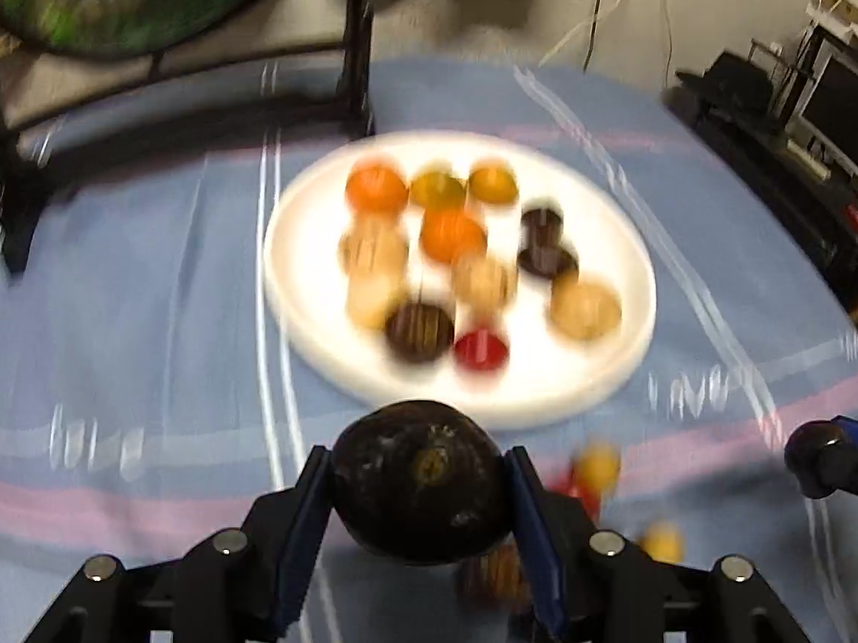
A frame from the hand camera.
What does the dark fruit measure across (millimeters)? No need to be exact. Number only.

43

dist the white plate @ (632,322) to the desk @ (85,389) (millimeters)? No need to be exact. Number only.

341

Please tell me the depth of the dark fruit as seen from the camera. (in millimeters) No need to be exact. Number only.

101

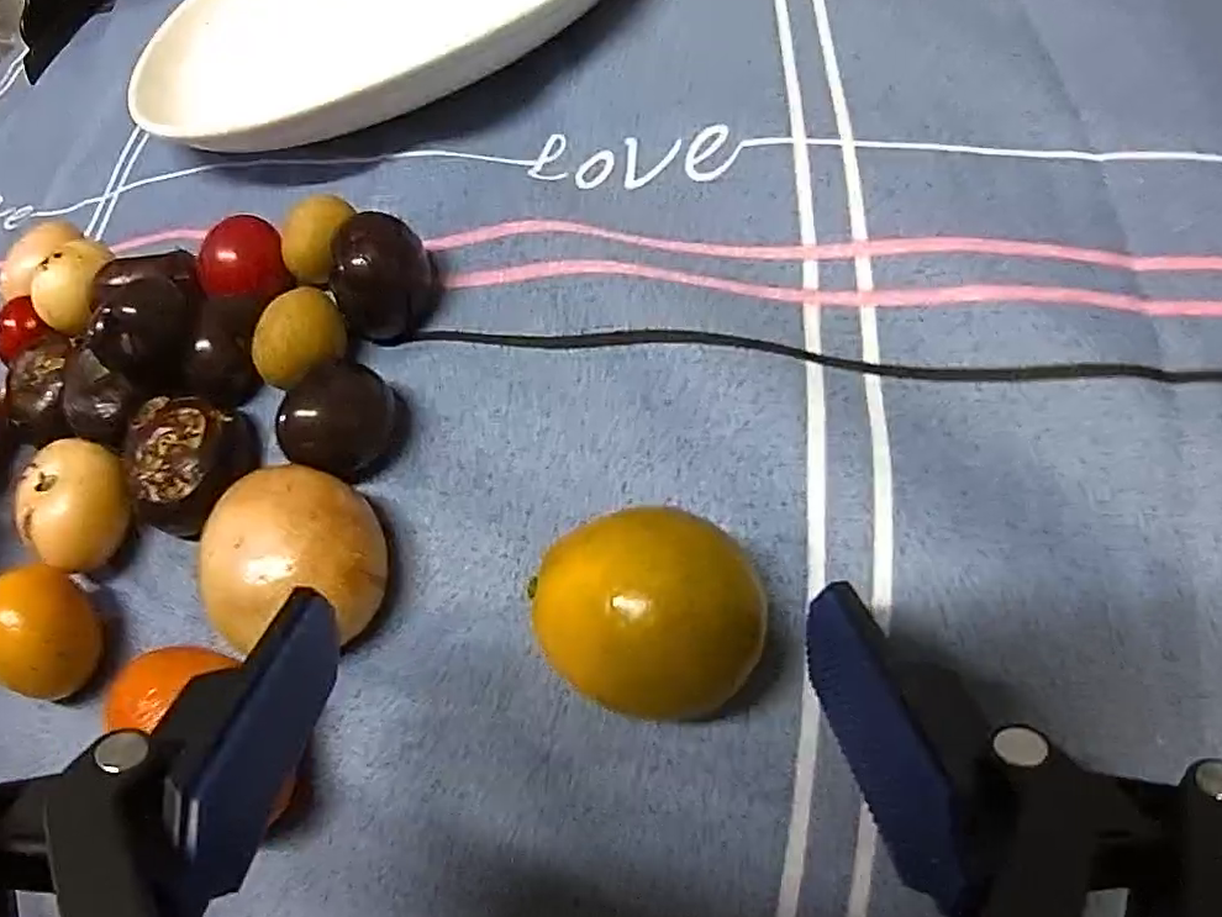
What does the smooth yellow-orange citrus measure across (millimeters)? No need to be exact. Number only.

42

Please tell me the depth of the smooth yellow-orange citrus as seen from the camera. (in millimeters) No need to be exact. Number only.

118

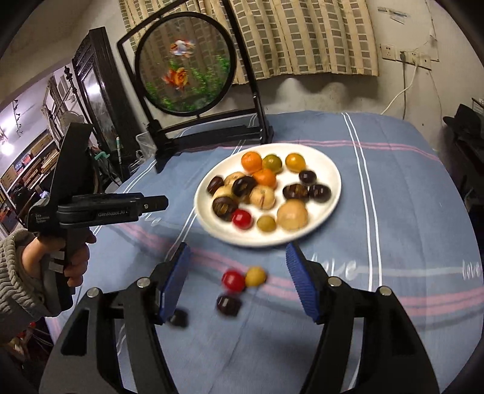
What does the red tomato measure across (millimeters)? No need to be exact. Number only.

34

Please tell me the depth of the blue striped counter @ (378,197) as seen from the camera. (in millimeters) No need to be exact. Number only.

239

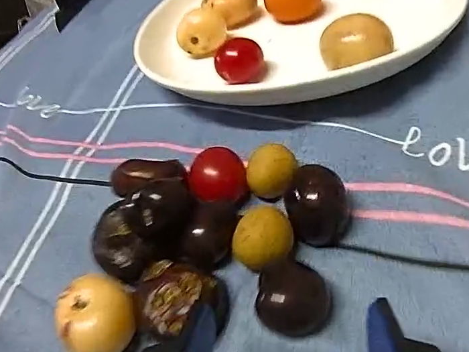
Please tell me the depth of the dark fruit as seen from the camera. (in millimeters) No need to be exact. Number only.

151

